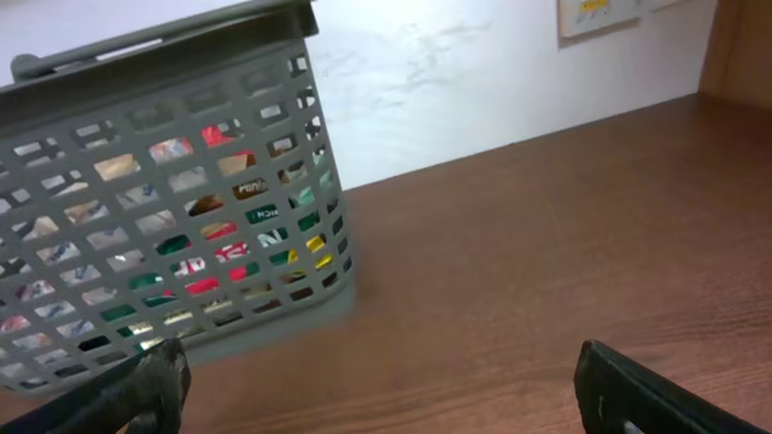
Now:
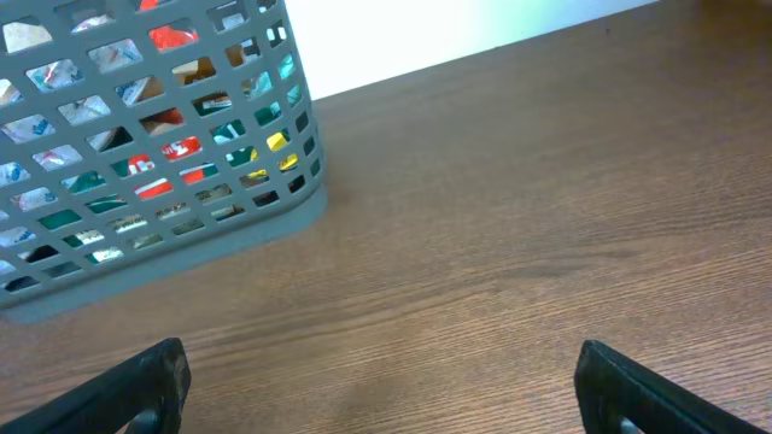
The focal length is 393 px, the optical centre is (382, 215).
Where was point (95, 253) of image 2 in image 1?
[142, 343]
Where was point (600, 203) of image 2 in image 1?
[620, 303]
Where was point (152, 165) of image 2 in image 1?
[203, 265]
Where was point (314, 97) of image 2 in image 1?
[345, 187]
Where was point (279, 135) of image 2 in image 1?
[317, 238]
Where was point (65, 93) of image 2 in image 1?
[142, 209]
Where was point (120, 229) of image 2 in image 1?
[167, 320]
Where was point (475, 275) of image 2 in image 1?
[501, 375]
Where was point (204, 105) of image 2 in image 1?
[255, 215]
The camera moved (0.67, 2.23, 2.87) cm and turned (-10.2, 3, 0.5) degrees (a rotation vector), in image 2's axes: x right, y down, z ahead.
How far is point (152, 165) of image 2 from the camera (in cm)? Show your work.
In image 1: (203, 265)
Lens distortion: small
With the camera's turn undone = (203, 265) rotated by (10.2, -3, -0.5) degrees = (179, 197)
Shift in y = 197 - 165 = 32 px
Pixels from centre = 197 - 215 = -18 px
Depth = (focal length × move down - pixels from centre × move ahead) / shift = (393 × 2.23 - (-18) × 2.87) / 32 = (876.39 - (-51.66)) / 32 = 928.05 / 32 = 29.0 cm
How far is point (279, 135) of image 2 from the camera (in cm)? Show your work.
In image 1: (317, 238)
Lens distortion: small
With the camera's turn undone = (317, 238) rotated by (10.2, -3, -0.5) degrees = (295, 168)
Shift in y = 168 - 135 = 33 px
Pixels from centre = 168 - 215 = -47 px
Depth = (focal length × move down - pixels from centre × move ahead) / shift = (393 × 2.23 - (-47) × 2.87) / 33 = (876.39 - (-134.89)) / 33 = 1011.28 / 33 = 30.6 cm
